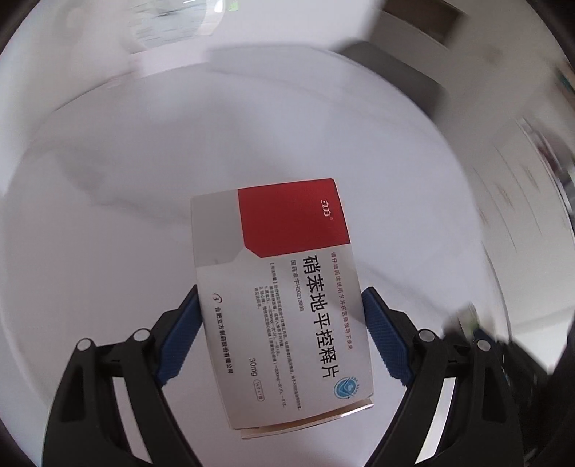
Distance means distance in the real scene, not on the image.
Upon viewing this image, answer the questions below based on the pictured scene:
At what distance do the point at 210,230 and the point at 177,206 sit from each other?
18.4 cm

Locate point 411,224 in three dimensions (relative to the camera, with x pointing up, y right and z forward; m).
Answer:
(0.015, 0.198, 0.319)

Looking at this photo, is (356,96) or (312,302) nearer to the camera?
(312,302)

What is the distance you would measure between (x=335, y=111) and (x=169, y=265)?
1.306 feet

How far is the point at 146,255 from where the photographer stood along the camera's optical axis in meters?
0.223

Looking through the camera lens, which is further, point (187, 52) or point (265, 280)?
point (187, 52)

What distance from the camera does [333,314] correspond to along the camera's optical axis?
0.094m

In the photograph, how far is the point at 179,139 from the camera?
0.968ft

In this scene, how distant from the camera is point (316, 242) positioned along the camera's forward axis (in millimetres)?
106

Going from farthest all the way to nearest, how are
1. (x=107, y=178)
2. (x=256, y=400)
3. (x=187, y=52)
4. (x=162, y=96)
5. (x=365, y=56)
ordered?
(x=365, y=56)
(x=187, y=52)
(x=162, y=96)
(x=107, y=178)
(x=256, y=400)

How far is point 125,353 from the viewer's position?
0.054 metres

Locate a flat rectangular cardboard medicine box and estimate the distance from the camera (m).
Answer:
(284,303), 0.094 m

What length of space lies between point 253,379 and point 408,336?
0.213 ft

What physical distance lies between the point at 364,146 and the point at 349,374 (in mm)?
374

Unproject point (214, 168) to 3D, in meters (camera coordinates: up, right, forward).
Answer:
(0.088, -0.099, 0.286)

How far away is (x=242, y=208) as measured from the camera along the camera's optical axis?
0.357 ft

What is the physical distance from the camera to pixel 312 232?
10.8 centimetres

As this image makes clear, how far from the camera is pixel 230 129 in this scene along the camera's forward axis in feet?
1.052
